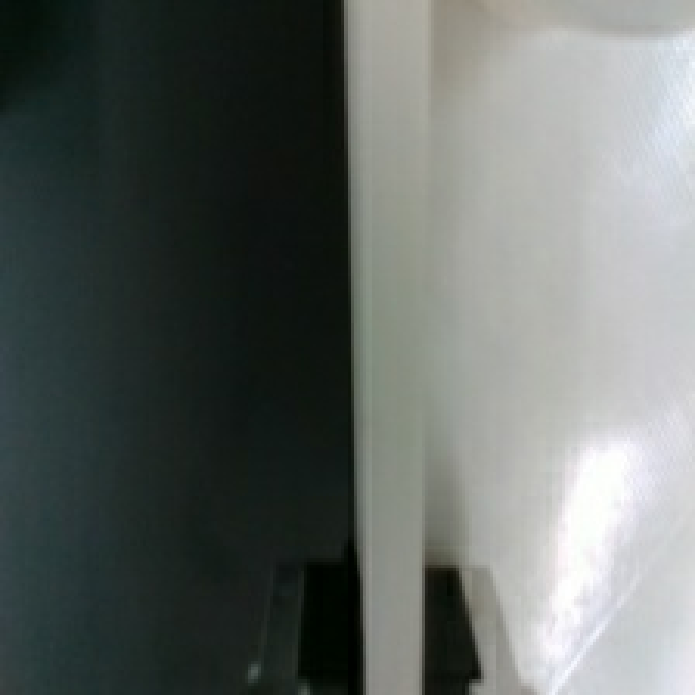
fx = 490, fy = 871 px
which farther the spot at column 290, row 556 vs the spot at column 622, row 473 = spot at column 290, row 556
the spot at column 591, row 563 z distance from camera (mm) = 147
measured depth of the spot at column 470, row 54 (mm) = 128
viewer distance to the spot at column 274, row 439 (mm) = 164
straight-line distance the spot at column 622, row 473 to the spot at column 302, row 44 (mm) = 118
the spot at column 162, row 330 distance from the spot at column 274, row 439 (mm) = 40
